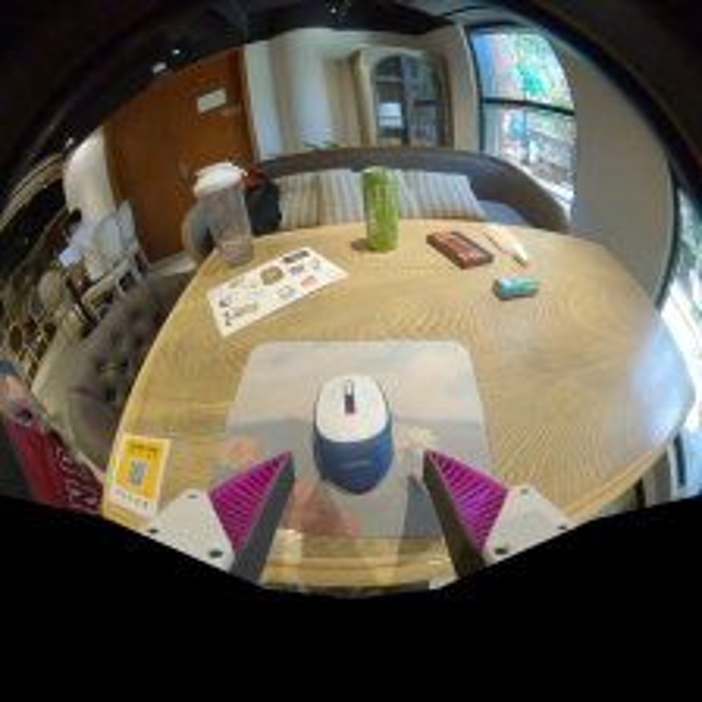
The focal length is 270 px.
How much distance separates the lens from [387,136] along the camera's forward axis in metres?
1.886

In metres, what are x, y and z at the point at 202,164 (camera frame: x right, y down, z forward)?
(-1.625, -2.022, 2.102)

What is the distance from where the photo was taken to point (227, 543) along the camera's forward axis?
0.065 m

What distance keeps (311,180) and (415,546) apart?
4.838ft

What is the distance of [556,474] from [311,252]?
51.2 centimetres

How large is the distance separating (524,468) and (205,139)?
3380 mm

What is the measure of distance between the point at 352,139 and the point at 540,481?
3.010 metres

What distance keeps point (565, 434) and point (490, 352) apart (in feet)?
0.442

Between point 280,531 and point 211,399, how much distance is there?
17.0 centimetres

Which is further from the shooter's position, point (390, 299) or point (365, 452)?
point (390, 299)

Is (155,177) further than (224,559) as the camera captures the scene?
Yes

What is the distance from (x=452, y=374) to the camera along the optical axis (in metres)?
0.278

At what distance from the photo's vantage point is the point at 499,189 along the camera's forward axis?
1.185m

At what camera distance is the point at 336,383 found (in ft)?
0.837

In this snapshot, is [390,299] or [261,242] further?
[261,242]

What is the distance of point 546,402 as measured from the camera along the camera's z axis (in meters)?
0.237

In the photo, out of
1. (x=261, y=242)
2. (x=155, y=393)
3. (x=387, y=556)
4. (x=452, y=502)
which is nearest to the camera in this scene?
(x=452, y=502)

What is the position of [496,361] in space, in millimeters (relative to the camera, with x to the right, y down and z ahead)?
(166, 13, 284)

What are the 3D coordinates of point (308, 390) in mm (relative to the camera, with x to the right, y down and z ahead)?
(-45, 41, 281)

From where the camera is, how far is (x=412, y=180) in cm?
116.5

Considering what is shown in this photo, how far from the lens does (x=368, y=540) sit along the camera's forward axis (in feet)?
0.580

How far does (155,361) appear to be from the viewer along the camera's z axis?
1.110 ft

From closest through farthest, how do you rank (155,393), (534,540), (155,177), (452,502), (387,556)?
(534,540)
(452,502)
(387,556)
(155,393)
(155,177)
